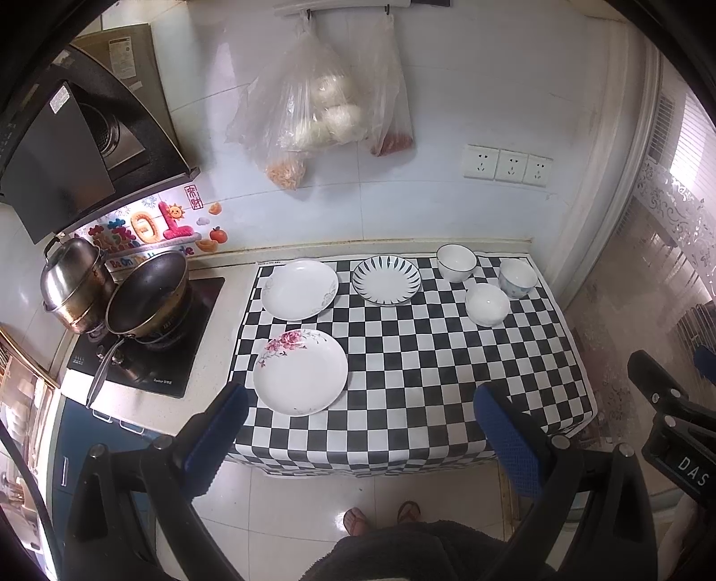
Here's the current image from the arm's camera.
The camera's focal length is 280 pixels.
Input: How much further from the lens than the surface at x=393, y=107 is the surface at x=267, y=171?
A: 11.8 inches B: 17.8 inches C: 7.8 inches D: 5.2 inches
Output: D: 5.2 inches
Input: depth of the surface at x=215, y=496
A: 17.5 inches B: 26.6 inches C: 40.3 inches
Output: C: 40.3 inches
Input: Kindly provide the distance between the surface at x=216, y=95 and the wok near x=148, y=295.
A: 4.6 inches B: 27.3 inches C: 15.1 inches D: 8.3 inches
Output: B: 27.3 inches
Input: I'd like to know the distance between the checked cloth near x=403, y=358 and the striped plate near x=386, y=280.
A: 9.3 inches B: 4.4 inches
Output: A: 9.3 inches
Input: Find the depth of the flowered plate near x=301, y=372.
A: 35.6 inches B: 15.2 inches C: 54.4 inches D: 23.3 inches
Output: D: 23.3 inches
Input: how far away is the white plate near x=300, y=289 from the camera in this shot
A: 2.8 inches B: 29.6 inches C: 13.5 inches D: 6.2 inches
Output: B: 29.6 inches
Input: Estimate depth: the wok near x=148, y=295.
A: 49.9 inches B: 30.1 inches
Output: B: 30.1 inches
